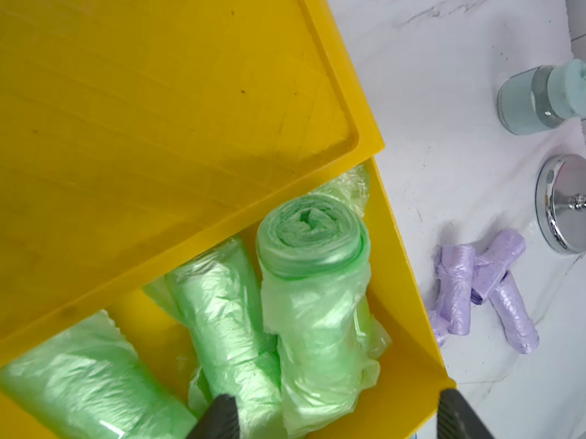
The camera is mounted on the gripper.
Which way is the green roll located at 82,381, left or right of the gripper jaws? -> left
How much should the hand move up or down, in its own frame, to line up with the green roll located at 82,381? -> 0.032 m down
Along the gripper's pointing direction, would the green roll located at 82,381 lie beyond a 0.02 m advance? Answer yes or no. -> yes
